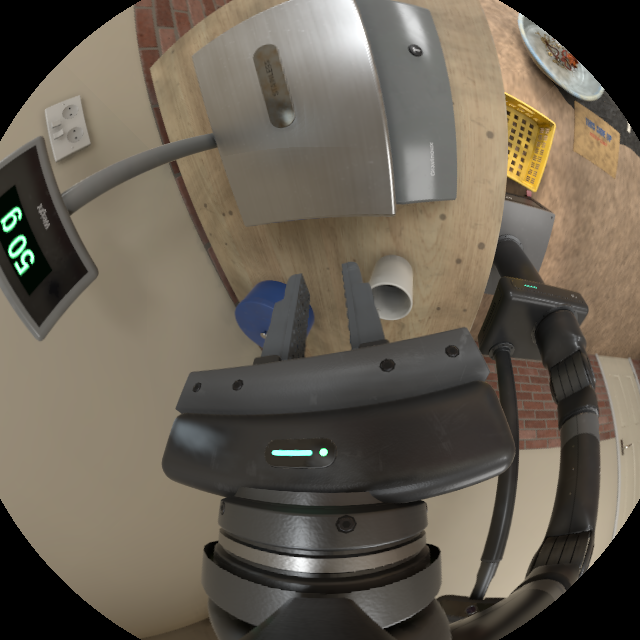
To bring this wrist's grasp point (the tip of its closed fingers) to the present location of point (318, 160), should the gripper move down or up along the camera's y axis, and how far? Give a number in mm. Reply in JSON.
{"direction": "up", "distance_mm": 158}

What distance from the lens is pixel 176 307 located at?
47.9 centimetres

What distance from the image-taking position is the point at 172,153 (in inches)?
7.01

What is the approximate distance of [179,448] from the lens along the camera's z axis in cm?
5.5

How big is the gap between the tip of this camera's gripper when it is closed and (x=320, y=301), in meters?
0.383

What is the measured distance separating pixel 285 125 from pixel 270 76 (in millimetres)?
73

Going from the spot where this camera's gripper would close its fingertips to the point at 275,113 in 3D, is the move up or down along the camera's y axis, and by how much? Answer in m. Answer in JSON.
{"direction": "up", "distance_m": 0.212}

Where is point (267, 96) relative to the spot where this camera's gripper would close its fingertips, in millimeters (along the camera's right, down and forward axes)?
(-65, -232, 5)

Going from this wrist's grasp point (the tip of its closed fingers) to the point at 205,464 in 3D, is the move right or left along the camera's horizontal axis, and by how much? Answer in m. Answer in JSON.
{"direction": "left", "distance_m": 0.038}

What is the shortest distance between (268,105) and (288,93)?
0.096ft

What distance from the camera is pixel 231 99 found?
164mm

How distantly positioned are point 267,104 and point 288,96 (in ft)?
0.094

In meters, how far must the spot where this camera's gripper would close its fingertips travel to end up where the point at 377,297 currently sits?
0.264

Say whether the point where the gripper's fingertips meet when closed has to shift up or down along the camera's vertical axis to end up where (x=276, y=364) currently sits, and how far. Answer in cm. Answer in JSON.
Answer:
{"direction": "down", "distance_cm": 4.3}

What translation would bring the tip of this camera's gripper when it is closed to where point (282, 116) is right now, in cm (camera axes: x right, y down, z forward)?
(-4.7, -20.7, 2.3)

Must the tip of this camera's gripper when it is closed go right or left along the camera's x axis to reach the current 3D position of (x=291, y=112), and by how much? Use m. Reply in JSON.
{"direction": "left", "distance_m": 0.036}

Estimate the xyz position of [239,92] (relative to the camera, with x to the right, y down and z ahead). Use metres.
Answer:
(-0.100, -0.283, 0.155)

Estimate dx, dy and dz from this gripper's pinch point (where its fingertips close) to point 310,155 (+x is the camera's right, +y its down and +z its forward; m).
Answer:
(-0.015, -0.164, 0.056)

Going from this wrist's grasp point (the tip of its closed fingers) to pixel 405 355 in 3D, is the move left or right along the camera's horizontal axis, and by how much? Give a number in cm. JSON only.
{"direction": "right", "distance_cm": 2.2}

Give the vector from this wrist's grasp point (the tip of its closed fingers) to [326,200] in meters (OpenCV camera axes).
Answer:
(0.004, -0.121, 0.095)
